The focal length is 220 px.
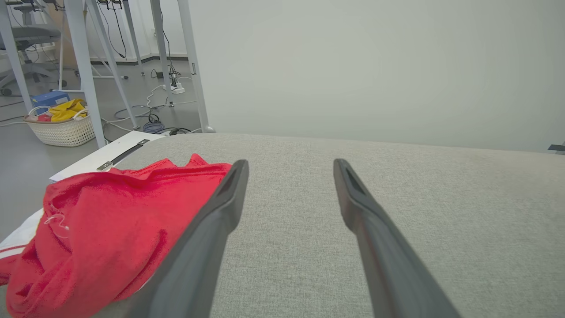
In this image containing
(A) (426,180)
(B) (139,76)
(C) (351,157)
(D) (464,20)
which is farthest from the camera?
(B) (139,76)

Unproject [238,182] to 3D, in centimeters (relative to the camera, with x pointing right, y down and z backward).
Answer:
(-1.8, 1.2, -8.8)

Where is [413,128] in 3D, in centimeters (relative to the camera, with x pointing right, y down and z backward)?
(40.6, -7.2, -66.2)

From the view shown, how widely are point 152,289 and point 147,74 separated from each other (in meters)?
2.747

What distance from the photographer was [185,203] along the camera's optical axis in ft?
0.810

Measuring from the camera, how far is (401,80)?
591 millimetres

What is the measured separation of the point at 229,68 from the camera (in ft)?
2.080

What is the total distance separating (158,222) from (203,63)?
1.826 feet

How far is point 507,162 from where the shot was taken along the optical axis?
1.336ft

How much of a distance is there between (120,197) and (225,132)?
554 millimetres

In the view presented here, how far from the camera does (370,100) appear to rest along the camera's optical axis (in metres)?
0.631

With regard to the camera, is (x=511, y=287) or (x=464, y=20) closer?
(x=511, y=287)

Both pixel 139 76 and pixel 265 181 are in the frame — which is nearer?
pixel 265 181

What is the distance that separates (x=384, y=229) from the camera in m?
0.068

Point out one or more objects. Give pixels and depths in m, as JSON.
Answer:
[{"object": "garment", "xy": [111, 221], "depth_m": 0.182}, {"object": "basket", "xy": [62, 134], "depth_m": 1.008}]

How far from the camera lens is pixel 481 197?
0.311 meters

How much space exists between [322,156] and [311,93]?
305mm

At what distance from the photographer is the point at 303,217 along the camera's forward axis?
0.902 ft
